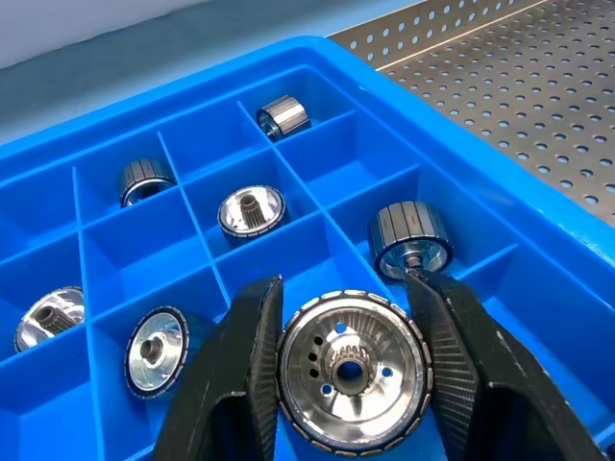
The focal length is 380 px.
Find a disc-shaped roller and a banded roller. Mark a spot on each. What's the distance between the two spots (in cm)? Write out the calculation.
Disc-shaped roller: at (353, 371), depth ≈ 9.2 cm
Banded roller: at (410, 241), depth ≈ 15.5 cm
Gap across the image ≈ 4.3 cm
Depth gap = 15.5 - 9.2 = 6.3 cm
Distance = sqrt(gap across the image^2 + depth gap^2) = sqrt(4.3^2 + 6.3^2) = 7.6 cm
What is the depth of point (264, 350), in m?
0.078
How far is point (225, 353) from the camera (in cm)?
7.0
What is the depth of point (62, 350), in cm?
14.8
